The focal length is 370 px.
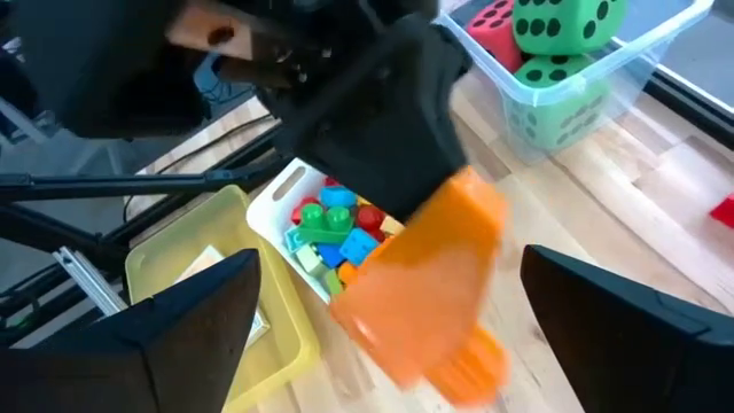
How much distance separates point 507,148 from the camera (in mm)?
469

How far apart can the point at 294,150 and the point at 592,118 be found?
0.414m

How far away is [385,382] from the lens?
15.48 inches

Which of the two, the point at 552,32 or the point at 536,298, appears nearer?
the point at 536,298

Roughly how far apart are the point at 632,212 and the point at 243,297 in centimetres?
43.2

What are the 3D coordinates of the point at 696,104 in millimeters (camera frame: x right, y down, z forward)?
(363, -108, 404)

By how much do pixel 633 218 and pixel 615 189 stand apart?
0.037 m

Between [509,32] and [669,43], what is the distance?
150mm

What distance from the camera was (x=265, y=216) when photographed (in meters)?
0.461

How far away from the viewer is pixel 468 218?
0.103 meters

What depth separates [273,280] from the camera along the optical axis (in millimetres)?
481

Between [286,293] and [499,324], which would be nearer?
[499,324]

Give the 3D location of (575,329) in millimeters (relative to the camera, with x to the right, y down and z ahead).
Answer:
(48, 29, 85)

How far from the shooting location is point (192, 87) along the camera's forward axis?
9.7 cm

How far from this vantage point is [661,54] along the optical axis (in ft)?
1.171

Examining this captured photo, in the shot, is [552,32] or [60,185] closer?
[552,32]

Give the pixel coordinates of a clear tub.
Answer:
(598, 85)

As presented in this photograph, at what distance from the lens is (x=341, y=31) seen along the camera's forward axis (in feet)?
0.343
